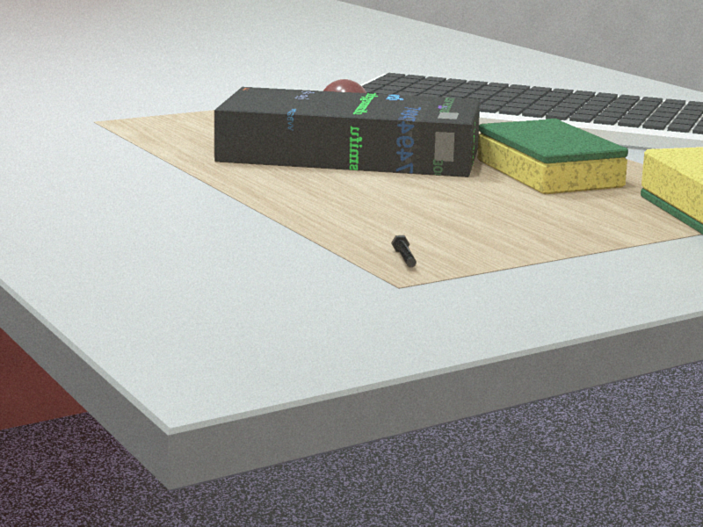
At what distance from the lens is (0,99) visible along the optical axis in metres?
1.22

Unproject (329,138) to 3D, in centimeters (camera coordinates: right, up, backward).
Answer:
(-1.6, 8.8, -100.8)

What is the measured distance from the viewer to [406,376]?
0.66 meters

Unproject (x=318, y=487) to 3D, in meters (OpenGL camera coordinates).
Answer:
(-0.051, -0.347, -2.222)

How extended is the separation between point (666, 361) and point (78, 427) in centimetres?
179.0

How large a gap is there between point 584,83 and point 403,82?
0.663 ft

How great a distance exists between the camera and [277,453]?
0.63m

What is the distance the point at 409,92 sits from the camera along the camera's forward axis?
1.20 metres

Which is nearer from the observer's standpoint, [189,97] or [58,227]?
[58,227]

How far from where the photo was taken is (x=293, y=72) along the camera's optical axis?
1365 millimetres

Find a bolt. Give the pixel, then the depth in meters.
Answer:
(403, 249), 0.816 meters

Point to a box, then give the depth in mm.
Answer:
[348, 131], 1004 mm

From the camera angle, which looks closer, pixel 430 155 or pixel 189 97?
pixel 430 155

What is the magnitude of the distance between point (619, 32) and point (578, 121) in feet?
7.89

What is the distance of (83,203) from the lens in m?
0.92

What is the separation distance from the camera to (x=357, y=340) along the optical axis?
701mm

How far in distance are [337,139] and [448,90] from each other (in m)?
0.23

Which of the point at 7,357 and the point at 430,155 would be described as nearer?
the point at 430,155

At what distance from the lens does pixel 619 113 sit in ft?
3.72
